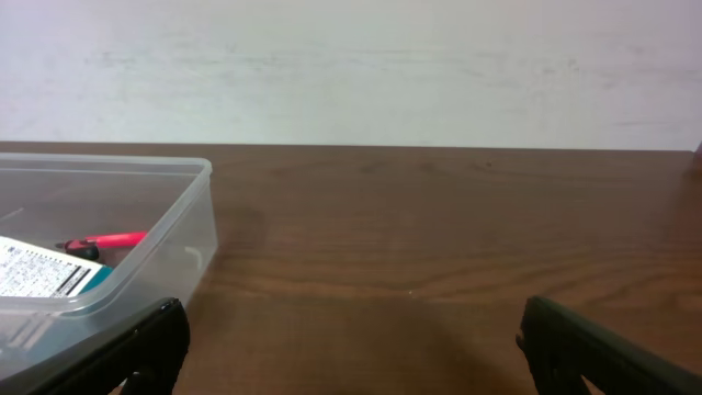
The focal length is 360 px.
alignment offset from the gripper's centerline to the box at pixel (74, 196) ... left 29cm; down 9cm
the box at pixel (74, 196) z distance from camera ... 38cm
